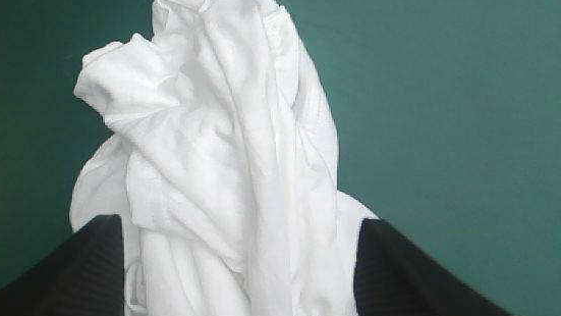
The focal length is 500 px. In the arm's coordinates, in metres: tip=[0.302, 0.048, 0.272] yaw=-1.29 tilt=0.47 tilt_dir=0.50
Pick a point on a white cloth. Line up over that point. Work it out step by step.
White cloth: pixel (216, 168)
Where the gripper would land: (259, 217)
Error right in the image ≈ -0.019 m
Error up in the image ≈ 0.020 m
Image right, in the arm's axes = (cos(yaw), sin(yaw)) = (cos(-1.29), sin(-1.29)) = (0.277, -0.961)
Image up, in the arm's axes = (-sin(yaw), cos(yaw)) = (0.961, 0.277)
Move = error right * image right + error up * image up = -0.019 * (0.277, -0.961) + 0.020 * (0.961, 0.277) = (0.014, 0.024) m
Target = tip + move = (0.302, 0.048) + (0.014, 0.024) = (0.316, 0.072) m
Distance to move = sqrt(0.014^2 + 0.024^2) = 0.028 m
Already lined up (within 0.02 m)? 0.028 >= 0.02, so no
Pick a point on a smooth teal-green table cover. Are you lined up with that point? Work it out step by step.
Smooth teal-green table cover: pixel (424, 3)
Where the gripper would land: (259, 217)
Error right in the image ≈ 0.095 m
Error up in the image ≈ 0.124 m
Image right, in the arm's axes = (cos(yaw), sin(yaw)) = (cos(-1.29), sin(-1.29)) = (0.277, -0.961)
Image up, in the arm's axes = (-sin(yaw), cos(yaw)) = (0.961, 0.277)
Move = error right * image right + error up * image up = 0.095 * (0.277, -0.961) + 0.124 * (0.961, 0.277) = (0.145, -0.057) m
Target = tip + move = (0.302, 0.048) + (0.145, -0.057) = (0.447, -0.009) m
Distance to move = sqrt(0.145^2 + (-0.057)^2) = 0.156 m
Lined up (within 0.02 m)? 0.156 >= 0.02, so no
